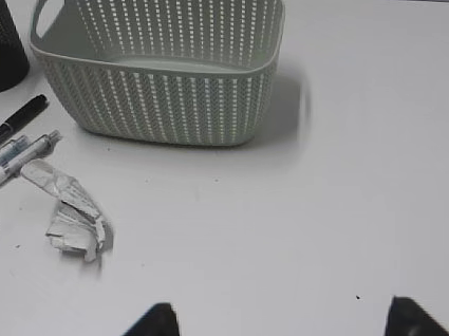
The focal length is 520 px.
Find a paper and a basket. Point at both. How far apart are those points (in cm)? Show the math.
Paper: at (72, 210), depth ~ 41.7 cm
Basket: at (163, 73), depth ~ 40.5 cm
Gap in the image plane ~ 13.0 cm
Depth gap = 41.7 - 40.5 = 1.2 cm
Total distance = sqrt(gap in the image plane**2 + depth gap**2) = sqrt(13.0**2 + 1.2**2) = 13.1 cm
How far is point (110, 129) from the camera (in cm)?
46.8
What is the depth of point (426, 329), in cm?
10.2
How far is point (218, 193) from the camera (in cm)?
45.1
